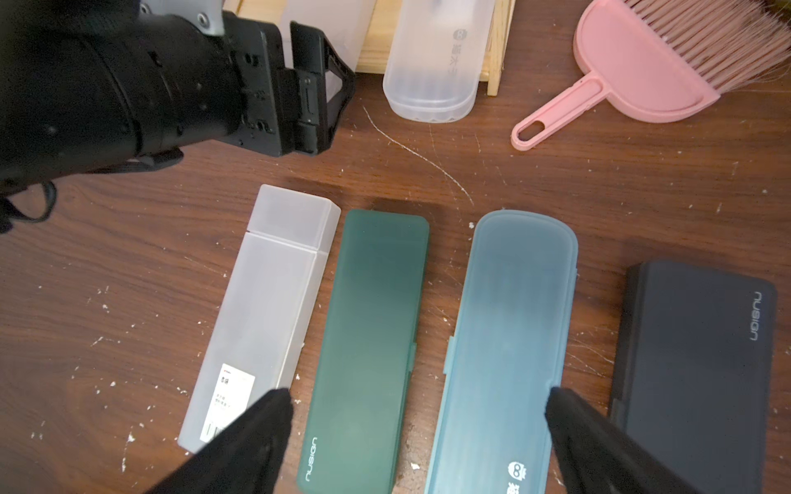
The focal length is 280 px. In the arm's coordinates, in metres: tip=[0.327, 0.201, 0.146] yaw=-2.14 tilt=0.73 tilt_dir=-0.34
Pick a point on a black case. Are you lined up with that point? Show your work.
Black case: pixel (693, 357)
Going straight down, the gripper lands at: (439, 359)
Gap right in the picture ≈ 0.159 m
Gap up in the picture ≈ 0.008 m
Picture right, in the arm's axes = (cos(yaw), sin(yaw)) = (cos(-2.14), sin(-2.14)) = (-0.539, -0.842)
Picture up, in the arm's axes = (-sin(yaw), cos(yaw)) = (0.842, -0.539)
Move = gap right · picture right + gap up · picture up = 0.159 · (-0.539, -0.842) + 0.008 · (0.842, -0.539) = (-0.079, -0.138) m
Goal = tip + move = (0.327, 0.201) + (-0.079, -0.138) = (0.248, 0.063) m
Length of the move = √((-0.079)² + (-0.138)²) = 0.159 m
Lined up (within 0.02 m)? 0.159 ≥ 0.02, so no
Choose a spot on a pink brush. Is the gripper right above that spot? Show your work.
Pink brush: pixel (660, 54)
Going straight down, the gripper lands at: (439, 359)
Gap right in the picture ≈ 0.185 m
Gap up in the picture ≈ 0.225 m
Picture right, in the arm's axes = (cos(yaw), sin(yaw)) = (cos(-2.14), sin(-2.14)) = (-0.539, -0.842)
Picture up, in the arm's axes = (-sin(yaw), cos(yaw)) = (0.842, -0.539)
Move = gap right · picture right + gap up · picture up = 0.185 · (-0.539, -0.842) + 0.225 · (0.842, -0.539) = (0.090, -0.277) m
Goal = tip + move = (0.327, 0.201) + (0.090, -0.277) = (0.417, -0.076) m
Length of the move = √(0.090² + (-0.277)²) = 0.291 m
Lined up (within 0.02 m)? 0.291 ≥ 0.02, so no
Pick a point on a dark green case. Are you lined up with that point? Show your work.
Dark green case: pixel (352, 433)
Going straight down, the gripper lands at: (439, 359)
Gap right in the picture ≈ -0.063 m
Gap up in the picture ≈ -0.046 m
Picture right, in the arm's axes = (cos(yaw), sin(yaw)) = (cos(-2.14), sin(-2.14)) = (-0.539, -0.842)
Picture up, in the arm's axes = (-sin(yaw), cos(yaw)) = (0.842, -0.539)
Move = gap right · picture right + gap up · picture up = -0.063 · (-0.539, -0.842) + (-0.046) · (0.842, -0.539) = (-0.005, 0.078) m
Goal = tip + move = (0.327, 0.201) + (-0.005, 0.078) = (0.322, 0.279) m
Length of the move = √((-0.005)² + 0.078²) = 0.078 m
Lined up (within 0.02 m)? 0.078 ≥ 0.02, so no
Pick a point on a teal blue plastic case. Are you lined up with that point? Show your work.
Teal blue plastic case: pixel (506, 345)
Going straight down, the gripper lands at: (439, 359)
Gap right in the picture ≈ 0.049 m
Gap up in the picture ≈ 0.012 m
Picture right, in the arm's axes = (cos(yaw), sin(yaw)) = (cos(-2.14), sin(-2.14)) = (-0.539, -0.842)
Picture up, in the arm's axes = (-sin(yaw), cos(yaw)) = (0.842, -0.539)
Move = gap right · picture right + gap up · picture up = 0.049 · (-0.539, -0.842) + 0.012 · (0.842, -0.539) = (-0.016, -0.048) m
Goal = tip + move = (0.327, 0.201) + (-0.016, -0.048) = (0.311, 0.153) m
Length of the move = √((-0.016)² + (-0.048)²) = 0.051 m
Lined up (within 0.02 m)? 0.051 ≥ 0.02, so no
